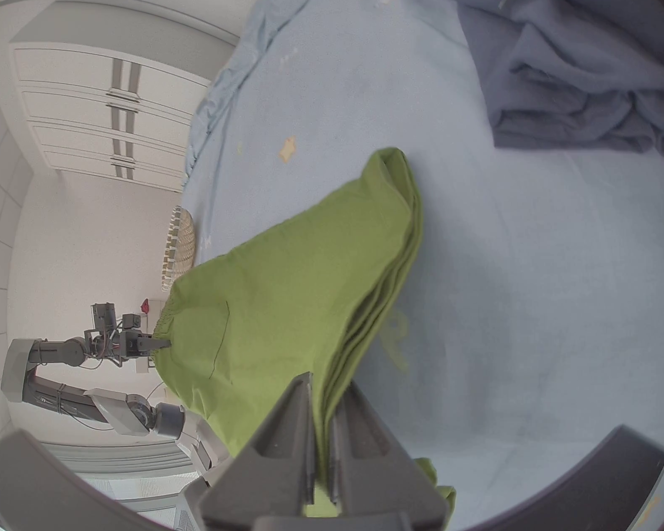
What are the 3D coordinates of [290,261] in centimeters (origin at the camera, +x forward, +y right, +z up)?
(18.9, -3.6, 0.4)

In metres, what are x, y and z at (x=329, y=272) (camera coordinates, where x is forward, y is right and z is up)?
(0.157, -0.002, -0.005)

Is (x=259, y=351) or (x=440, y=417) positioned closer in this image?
(x=440, y=417)

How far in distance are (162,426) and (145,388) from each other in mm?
3413

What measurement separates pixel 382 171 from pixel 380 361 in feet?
0.381

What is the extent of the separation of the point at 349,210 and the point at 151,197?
9.613 ft

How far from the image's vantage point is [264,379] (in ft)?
0.612

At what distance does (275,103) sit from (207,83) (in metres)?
1.189

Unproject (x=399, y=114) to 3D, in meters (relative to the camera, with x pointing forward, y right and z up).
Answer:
(0.138, 0.051, 0.110)

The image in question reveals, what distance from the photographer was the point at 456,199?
10.9 cm

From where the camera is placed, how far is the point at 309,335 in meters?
0.160

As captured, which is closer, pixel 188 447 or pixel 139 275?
pixel 188 447

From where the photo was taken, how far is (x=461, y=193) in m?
0.107

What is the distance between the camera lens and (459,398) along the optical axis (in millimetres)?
95

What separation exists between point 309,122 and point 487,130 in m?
0.190

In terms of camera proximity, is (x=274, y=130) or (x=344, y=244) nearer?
(x=344, y=244)

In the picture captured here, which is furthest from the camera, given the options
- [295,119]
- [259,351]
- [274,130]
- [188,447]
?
[188,447]

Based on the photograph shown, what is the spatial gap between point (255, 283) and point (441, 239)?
182 millimetres

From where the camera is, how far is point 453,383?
0.099 m

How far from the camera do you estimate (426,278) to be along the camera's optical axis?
0.119 metres

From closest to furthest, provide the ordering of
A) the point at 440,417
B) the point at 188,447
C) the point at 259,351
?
the point at 440,417 < the point at 259,351 < the point at 188,447

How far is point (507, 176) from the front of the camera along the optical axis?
0.090 m

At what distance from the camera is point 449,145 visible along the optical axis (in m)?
0.112
